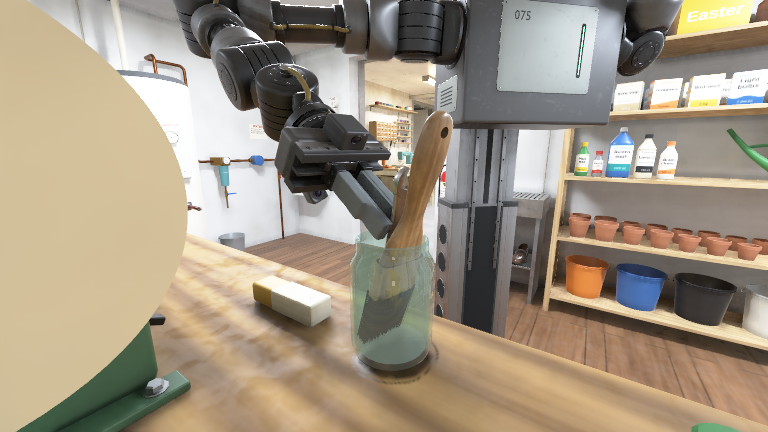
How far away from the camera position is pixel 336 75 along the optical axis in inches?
123.31

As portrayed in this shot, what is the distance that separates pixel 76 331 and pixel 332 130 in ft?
0.743

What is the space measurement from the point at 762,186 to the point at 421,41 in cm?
186.1

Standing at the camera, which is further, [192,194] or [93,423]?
[192,194]

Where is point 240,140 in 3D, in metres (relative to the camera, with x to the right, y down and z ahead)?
(-1.493, -0.785, 3.114)

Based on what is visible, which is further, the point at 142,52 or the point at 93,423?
the point at 142,52

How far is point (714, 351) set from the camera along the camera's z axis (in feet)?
5.271

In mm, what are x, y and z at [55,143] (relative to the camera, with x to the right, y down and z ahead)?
(-123, -27, 112)

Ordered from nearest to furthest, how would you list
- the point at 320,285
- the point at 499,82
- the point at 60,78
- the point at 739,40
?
the point at 60,78, the point at 320,285, the point at 499,82, the point at 739,40

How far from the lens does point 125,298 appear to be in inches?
5.32

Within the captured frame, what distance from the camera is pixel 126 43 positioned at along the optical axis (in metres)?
2.288

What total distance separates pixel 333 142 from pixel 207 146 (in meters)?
3.096

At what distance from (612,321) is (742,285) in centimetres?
70.3

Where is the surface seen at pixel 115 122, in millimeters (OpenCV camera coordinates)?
(-112, -39, 125)

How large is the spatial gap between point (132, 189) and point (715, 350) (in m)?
2.519

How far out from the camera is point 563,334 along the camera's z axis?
1754mm

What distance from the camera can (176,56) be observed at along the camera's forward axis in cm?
256.3

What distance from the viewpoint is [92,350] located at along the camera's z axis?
128 mm

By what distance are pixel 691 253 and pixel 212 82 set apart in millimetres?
3769

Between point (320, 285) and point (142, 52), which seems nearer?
point (320, 285)

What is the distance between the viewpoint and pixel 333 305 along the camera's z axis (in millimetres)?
378

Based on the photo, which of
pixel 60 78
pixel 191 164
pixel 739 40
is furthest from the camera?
pixel 191 164

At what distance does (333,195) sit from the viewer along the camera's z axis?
3462mm
